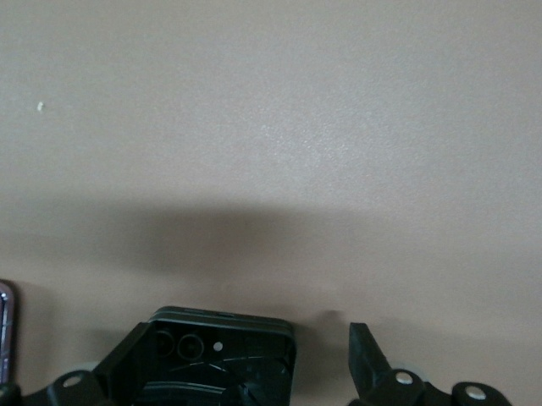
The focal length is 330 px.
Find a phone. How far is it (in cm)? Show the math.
Pixel: (223, 359)
Edges: (158, 356), (292, 370)
Size in the image = sqrt((292 - 158)**2 + (370 - 356)**2) = 135 px
Actual size ~ 6.1 cm
Depth = focal length * actual size / size in the image = 330 * 6.1 / 135 = 14.9 cm
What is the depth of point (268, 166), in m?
0.156
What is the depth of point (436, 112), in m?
0.157
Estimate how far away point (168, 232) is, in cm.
15.6
